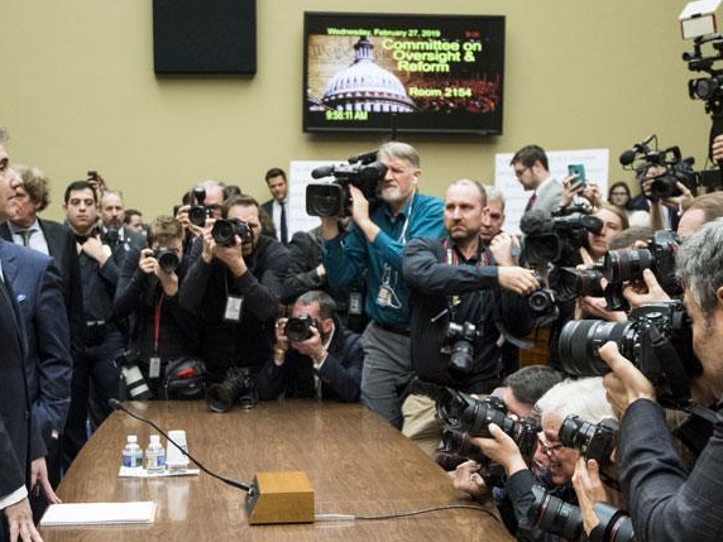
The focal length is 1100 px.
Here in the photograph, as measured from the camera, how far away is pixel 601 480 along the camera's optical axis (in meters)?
2.08

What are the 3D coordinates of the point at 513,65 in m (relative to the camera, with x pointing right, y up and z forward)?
(1.19, 1.61, 8.71)

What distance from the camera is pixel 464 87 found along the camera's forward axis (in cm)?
858

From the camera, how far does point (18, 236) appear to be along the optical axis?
4.40m

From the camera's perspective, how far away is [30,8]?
824cm

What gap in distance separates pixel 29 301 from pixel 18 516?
45.9 inches

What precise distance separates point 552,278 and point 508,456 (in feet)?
1.46

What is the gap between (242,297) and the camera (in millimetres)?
3803

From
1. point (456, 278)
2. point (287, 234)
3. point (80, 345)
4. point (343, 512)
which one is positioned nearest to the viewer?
point (343, 512)

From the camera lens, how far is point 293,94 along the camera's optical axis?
28.0 ft

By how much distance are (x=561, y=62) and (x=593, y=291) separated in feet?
21.9

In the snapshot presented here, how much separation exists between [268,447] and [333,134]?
18.7ft

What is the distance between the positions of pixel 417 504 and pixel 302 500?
31 centimetres

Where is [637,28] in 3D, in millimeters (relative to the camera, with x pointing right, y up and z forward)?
(2168, 1905, 8802)

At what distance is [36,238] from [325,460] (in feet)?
6.68

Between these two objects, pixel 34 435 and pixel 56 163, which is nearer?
pixel 34 435

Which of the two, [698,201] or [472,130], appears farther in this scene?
[472,130]

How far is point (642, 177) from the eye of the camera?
4666 mm

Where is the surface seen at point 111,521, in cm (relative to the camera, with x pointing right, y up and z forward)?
(-53, -53, 232)

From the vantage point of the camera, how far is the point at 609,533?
180cm

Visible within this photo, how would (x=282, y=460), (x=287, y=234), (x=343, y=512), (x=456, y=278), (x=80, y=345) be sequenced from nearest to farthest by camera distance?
(x=343, y=512)
(x=282, y=460)
(x=456, y=278)
(x=80, y=345)
(x=287, y=234)

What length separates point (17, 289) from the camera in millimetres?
3180

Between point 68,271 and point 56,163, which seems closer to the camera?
point 68,271
